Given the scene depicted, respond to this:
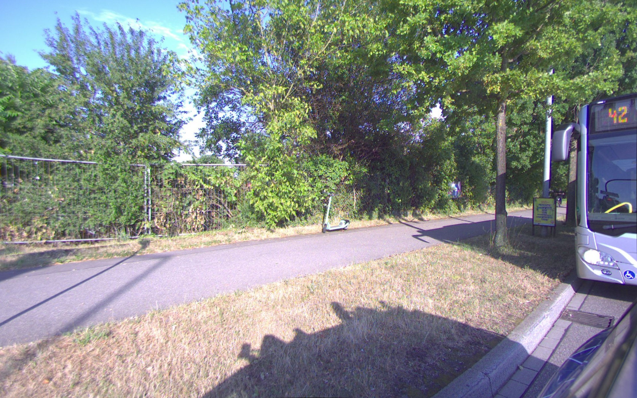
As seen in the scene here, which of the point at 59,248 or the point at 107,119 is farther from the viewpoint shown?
the point at 107,119

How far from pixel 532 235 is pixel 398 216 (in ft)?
15.5

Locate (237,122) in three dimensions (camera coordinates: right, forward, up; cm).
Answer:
(-261, 1118, 238)

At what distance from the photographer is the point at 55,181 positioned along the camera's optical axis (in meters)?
7.42

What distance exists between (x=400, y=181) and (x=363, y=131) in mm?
3236

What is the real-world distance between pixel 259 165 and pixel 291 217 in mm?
1754

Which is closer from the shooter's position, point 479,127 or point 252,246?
point 252,246

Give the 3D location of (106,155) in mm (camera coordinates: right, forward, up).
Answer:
(-5008, 7927, 918)

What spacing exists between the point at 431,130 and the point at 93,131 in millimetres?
11683

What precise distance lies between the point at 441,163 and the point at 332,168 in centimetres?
751

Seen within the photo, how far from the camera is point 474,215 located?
55.8 ft

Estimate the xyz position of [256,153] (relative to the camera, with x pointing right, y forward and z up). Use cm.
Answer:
(-162, 929, 114)

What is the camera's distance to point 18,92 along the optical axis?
317 inches

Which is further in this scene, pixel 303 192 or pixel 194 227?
pixel 194 227

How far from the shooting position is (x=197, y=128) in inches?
468

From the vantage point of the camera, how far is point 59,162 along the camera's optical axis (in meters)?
6.98

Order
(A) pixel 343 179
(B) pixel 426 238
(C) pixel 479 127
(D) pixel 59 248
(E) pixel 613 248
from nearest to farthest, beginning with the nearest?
(E) pixel 613 248, (D) pixel 59 248, (B) pixel 426 238, (A) pixel 343 179, (C) pixel 479 127

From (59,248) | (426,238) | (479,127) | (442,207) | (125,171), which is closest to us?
(59,248)

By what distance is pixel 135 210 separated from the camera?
27.3 feet

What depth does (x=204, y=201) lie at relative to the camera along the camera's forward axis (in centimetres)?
1060

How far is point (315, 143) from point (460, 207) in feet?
34.3

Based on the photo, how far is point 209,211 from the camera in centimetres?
1041

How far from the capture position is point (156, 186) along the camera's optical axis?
32.3 ft
